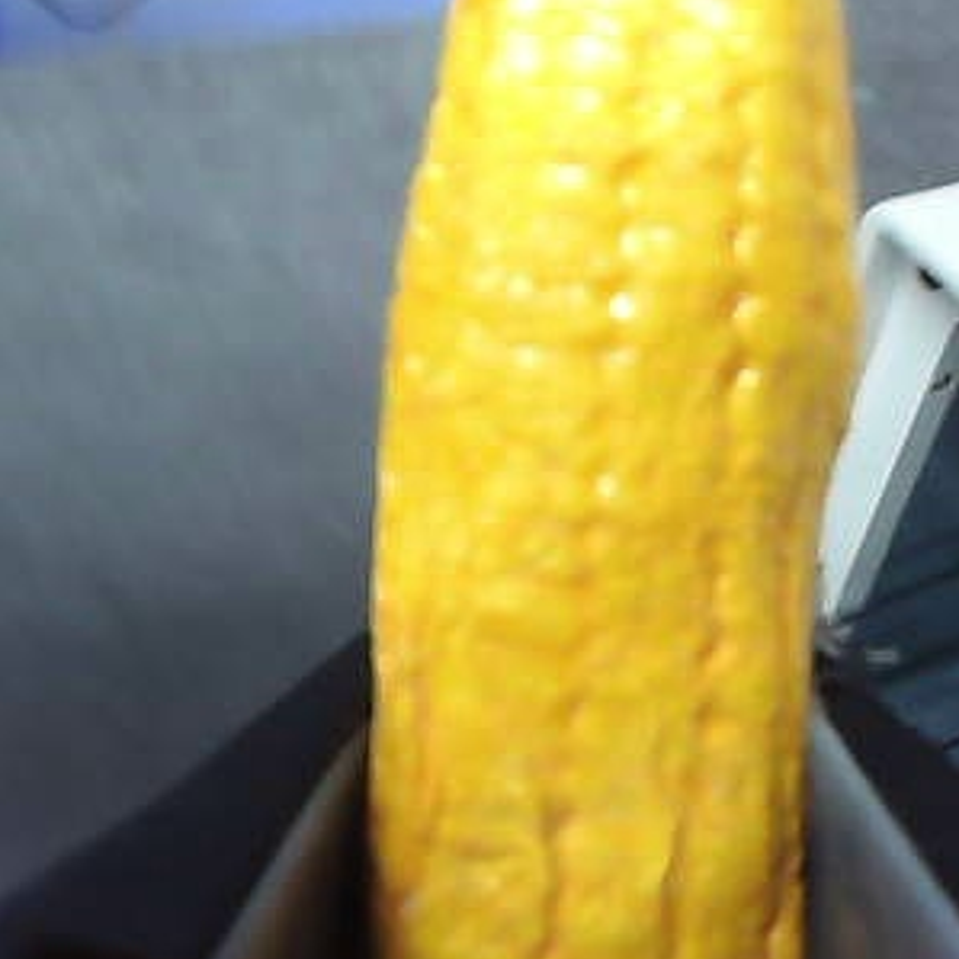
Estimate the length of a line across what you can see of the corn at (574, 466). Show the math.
Physical span ≈ 3.1 cm
Opposite edges: (378, 452), (826, 485)
Span in pixels = sqrt((826 - 378)^2 + (485 - 452)^2) = 449 px
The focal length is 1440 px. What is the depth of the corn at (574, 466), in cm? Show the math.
Depth = focal length * physical span / span in pixels = 1440 * 3.1 / 449 = 9.9 cm
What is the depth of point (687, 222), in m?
0.092
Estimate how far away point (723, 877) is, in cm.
9.3
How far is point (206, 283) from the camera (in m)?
0.579
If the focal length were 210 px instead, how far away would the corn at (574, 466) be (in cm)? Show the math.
Depth = focal length * physical span / span in pixels = 210 * 3.1 / 449 = 1.4 cm
